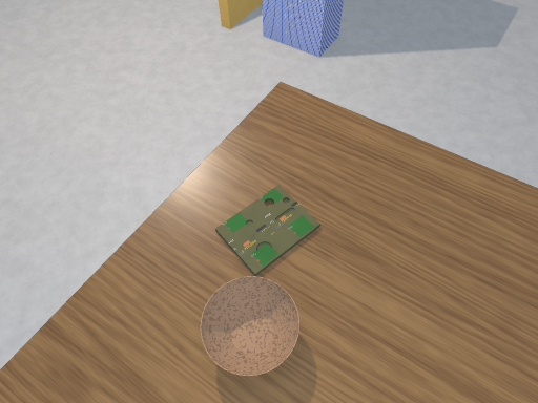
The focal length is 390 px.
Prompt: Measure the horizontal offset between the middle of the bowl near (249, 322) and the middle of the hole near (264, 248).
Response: 13.3 cm

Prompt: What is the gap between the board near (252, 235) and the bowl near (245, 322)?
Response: 3.7 cm

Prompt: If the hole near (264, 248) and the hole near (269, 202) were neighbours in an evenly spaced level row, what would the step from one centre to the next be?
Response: 9.1 cm

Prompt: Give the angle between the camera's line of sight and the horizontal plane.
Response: 56°

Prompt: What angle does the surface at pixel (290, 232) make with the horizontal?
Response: 0°

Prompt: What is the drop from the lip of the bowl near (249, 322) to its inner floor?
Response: 4.5 cm

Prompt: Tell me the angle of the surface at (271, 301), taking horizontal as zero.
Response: 47°

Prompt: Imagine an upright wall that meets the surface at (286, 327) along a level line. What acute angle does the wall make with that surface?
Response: 42°

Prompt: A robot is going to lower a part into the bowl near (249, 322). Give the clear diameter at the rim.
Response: 13.1 cm

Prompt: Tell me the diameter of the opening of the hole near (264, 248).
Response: 2.6 cm

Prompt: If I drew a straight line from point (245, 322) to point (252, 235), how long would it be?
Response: 14.3 cm

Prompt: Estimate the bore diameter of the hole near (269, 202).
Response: 1.8 cm

